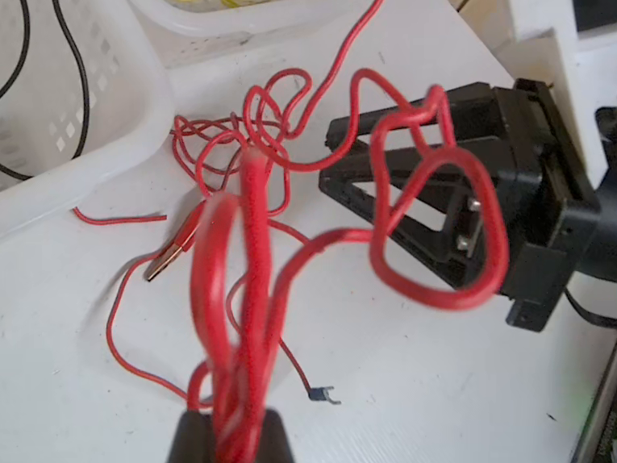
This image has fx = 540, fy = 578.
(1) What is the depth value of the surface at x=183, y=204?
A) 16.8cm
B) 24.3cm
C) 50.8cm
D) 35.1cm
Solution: D)
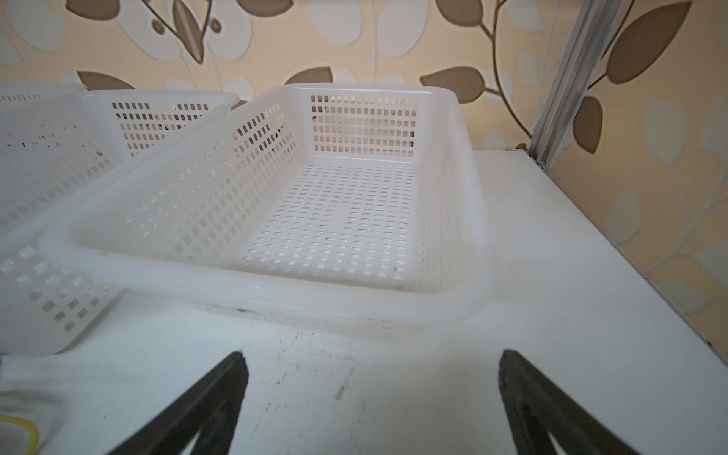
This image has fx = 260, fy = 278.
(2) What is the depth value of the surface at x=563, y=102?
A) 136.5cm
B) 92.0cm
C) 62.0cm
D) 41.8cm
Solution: D)
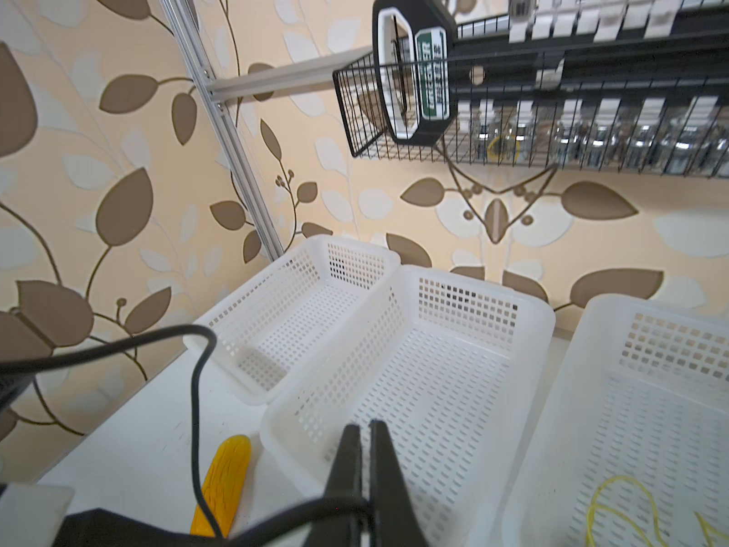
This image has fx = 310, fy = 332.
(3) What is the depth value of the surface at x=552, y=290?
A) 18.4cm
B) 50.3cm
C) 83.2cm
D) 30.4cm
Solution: B)
